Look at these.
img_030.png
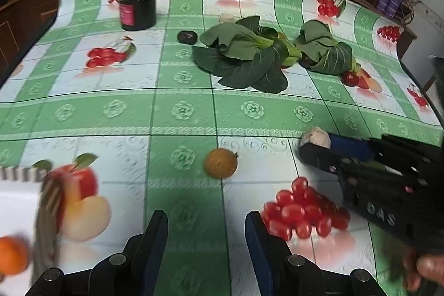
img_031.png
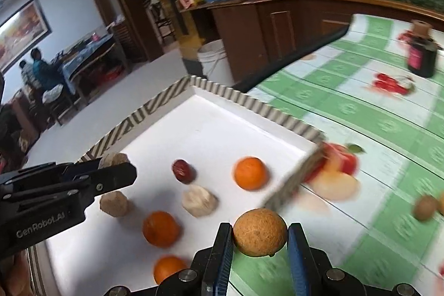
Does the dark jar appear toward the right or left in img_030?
Left.
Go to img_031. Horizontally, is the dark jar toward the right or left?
Right.
